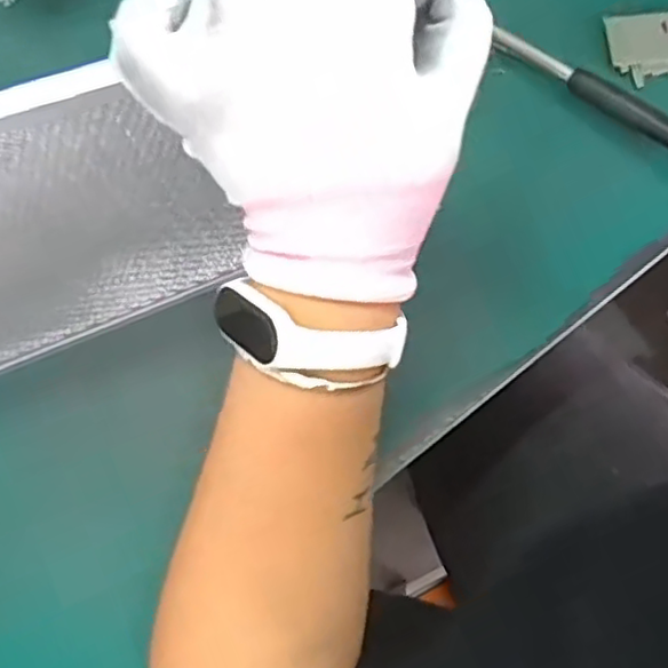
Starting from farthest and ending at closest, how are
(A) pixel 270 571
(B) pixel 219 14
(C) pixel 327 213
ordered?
(A) pixel 270 571, (C) pixel 327 213, (B) pixel 219 14

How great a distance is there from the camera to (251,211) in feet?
0.941

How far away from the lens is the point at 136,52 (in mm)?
247

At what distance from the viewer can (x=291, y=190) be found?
0.274 metres

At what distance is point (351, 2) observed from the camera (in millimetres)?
250

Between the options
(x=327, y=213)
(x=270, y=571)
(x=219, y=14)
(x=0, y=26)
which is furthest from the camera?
(x=0, y=26)

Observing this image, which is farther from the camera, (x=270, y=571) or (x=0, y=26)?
(x=0, y=26)

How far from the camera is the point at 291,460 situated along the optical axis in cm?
31.1

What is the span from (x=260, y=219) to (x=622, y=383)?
446 millimetres

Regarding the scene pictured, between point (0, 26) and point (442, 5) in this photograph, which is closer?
point (442, 5)

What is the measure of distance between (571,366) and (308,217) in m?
0.399

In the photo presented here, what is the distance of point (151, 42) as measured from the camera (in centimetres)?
24.8

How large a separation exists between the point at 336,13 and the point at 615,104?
0.317 metres

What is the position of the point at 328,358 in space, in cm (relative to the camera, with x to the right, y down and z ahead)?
(-0.1, 0.9, 28.5)

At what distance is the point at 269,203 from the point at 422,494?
17.96 inches

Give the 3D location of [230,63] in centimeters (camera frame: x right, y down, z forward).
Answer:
(-3.3, -8.9, 24.7)

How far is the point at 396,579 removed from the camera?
1.133 m

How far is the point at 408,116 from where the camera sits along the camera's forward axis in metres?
0.262

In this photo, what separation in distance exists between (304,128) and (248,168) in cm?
2.6

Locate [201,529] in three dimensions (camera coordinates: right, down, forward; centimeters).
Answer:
(-5.4, 8.2, 32.2)

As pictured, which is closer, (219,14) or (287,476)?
(219,14)

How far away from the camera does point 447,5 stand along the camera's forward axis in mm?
262

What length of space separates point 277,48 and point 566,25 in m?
0.429
